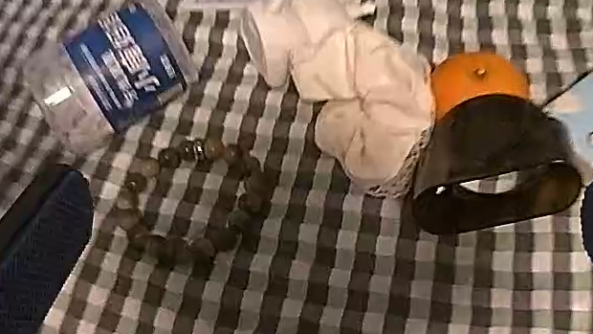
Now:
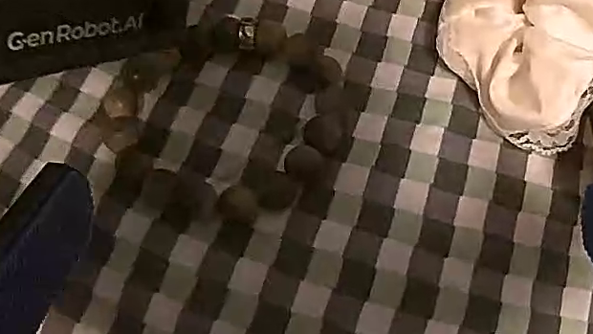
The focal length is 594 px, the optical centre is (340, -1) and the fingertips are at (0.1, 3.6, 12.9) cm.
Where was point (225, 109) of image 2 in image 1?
[191, 196]
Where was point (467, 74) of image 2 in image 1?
[335, 154]
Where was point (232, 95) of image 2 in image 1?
[194, 187]
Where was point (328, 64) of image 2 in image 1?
[251, 161]
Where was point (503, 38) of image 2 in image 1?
[352, 129]
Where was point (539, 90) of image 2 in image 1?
[375, 158]
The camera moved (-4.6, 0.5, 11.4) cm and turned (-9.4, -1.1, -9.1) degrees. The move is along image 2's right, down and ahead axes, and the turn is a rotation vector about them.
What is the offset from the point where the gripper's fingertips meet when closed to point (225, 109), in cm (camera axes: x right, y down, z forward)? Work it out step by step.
In image 1: (191, 196)
Lens distortion: too large to triangulate
Depth ≈ 18.8 cm
Right of the camera ≈ -3.8 cm
Down from the camera ≈ 3.6 cm
From the fingertips = (right, down, depth) - fingertips = (-3.8, 3.6, 18.8) - (0.1, 3.6, 12.9) = (-3.9, 0.0, 5.9) cm
Between the fingers? no
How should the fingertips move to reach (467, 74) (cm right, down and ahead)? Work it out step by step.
In image 1: (335, 154)
Lens distortion: small
Corrected for the turn = (335, 154) rotated by (9.4, 1.1, 9.1) degrees = (330, 52)
Disparity in x = 330 - 467 = -137 px
Pixels from centre = 330 - 340 = -10 px
Depth = (focal length * move right - pixels from centre * move ahead) / disparity = (594 * (-4.6) - (-10) * 11.4) / (-137) = (-2732.4 - (-114)) / (-137) = -2618.4 / (-137) = 19.1 cm
Right of the camera = (x - centre x) * depth / focal length = (467 - 340) * 19.1 / 594 = 4.1 cm
Down from the camera = (y - centre y) * depth / focal length = (74 - (-1)) * 19.1 / 594 = 2.4 cm
From the fingertips = (right, down, depth) - fingertips = (4.1, 2.4, 19.1) - (0.1, 3.6, 12.9) = (4.0, -1.2, 6.2) cm
Between the fingers? no
